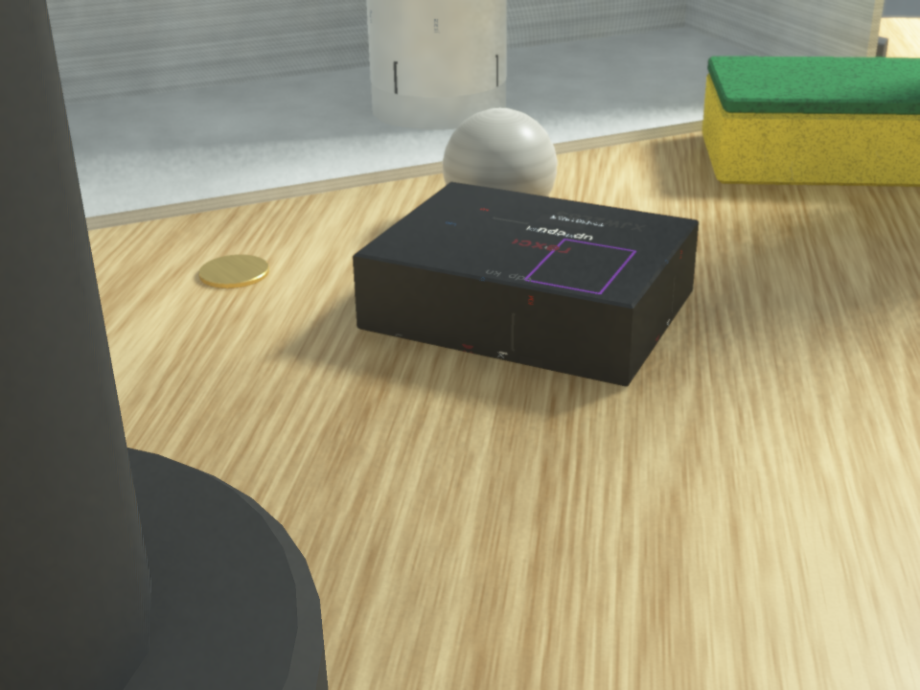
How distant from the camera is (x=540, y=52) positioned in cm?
64.2

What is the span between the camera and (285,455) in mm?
305

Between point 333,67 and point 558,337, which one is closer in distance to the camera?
point 558,337

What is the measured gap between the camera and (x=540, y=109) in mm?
549

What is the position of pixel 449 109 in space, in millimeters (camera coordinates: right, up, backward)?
(-5, 105, -521)

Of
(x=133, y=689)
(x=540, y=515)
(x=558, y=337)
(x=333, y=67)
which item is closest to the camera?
(x=133, y=689)

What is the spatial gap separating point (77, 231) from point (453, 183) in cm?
25.1

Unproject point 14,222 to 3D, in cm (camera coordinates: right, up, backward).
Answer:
(-5.5, 1.5, -14.4)

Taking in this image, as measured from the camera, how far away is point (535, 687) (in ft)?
0.759

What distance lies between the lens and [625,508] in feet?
0.928

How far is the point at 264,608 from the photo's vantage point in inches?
7.93

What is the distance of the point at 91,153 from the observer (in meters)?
0.503

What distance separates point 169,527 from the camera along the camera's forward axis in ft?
0.728

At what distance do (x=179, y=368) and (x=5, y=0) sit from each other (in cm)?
21.6

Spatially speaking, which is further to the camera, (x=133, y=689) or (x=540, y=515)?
(x=540, y=515)

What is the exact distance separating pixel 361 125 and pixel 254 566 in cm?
35.1

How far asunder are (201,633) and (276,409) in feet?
0.438

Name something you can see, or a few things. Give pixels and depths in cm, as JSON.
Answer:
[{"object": "box", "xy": [529, 280], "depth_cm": 33.6}, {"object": "coin", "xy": [234, 271], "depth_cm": 40.2}]
